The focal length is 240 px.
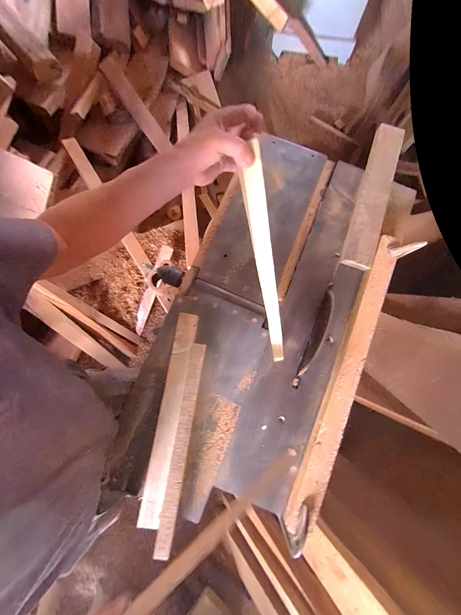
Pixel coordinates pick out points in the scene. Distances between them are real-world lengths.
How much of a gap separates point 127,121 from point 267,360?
4.259 ft

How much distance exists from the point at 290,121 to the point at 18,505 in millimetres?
2401

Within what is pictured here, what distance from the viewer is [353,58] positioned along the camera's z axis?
178.6 centimetres

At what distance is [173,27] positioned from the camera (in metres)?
1.341

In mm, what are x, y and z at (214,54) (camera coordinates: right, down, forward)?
(-82, -1326, 1279)

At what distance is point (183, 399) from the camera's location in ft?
1.840

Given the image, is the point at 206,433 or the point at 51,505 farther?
the point at 206,433

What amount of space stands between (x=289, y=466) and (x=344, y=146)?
1.879m

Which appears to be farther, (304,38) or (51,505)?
(304,38)

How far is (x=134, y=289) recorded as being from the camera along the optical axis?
3.797ft

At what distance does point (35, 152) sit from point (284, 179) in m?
1.198

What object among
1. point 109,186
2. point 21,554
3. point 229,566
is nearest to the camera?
point 21,554

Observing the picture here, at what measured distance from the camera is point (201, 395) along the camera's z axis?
1.944ft

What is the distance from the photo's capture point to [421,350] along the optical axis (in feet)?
2.425

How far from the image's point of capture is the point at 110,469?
1.818ft

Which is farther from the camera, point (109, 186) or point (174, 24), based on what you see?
point (174, 24)

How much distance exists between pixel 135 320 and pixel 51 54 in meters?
1.172

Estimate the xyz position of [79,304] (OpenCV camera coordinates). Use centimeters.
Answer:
(-64.4, -1.1, 103.8)

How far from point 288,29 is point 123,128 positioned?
135.4 centimetres

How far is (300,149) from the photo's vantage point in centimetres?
72.5

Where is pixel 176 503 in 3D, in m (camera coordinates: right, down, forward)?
(-0.116, 0.420, 0.523)

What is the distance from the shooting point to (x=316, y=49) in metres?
1.693

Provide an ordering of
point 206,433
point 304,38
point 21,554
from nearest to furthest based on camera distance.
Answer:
point 21,554
point 206,433
point 304,38
